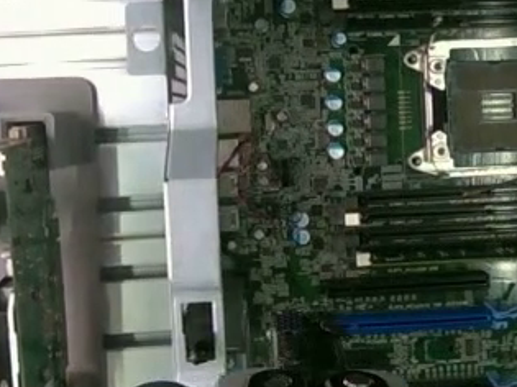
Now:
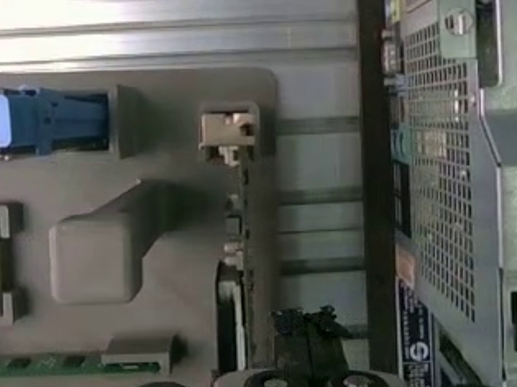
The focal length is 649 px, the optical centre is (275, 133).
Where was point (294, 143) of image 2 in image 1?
[115, 151]
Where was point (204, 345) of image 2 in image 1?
hidden
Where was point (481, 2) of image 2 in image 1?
[173, 19]
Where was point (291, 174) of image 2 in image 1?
[112, 181]
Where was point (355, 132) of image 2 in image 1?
hidden
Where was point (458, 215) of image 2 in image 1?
hidden
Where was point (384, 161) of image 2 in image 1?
hidden
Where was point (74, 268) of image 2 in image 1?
out of view
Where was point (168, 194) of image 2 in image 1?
out of view
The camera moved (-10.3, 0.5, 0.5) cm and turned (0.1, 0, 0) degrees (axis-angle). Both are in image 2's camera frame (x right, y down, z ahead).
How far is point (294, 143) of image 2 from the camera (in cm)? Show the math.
In image 1: (115, 151)
Lens distortion: small
With the camera's turn undone = (115, 151) rotated by (-0.1, 0, 0) degrees = (115, 152)
Parallax in x = 115 - 294 = -179 px
Pixels from centre = 115 - 275 = -160 px
Depth = (focal length * move right - pixels from centre * move ahead) / parallax = (649 * (-10.3) - (-160) * 0.5) / (-179) = (-6684.7 - (-80)) / (-179) = -6604.7 / (-179) = 36.9 cm
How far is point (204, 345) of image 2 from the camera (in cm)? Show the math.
In image 1: hidden, so can't triangulate
Depth ≈ 36.2 cm
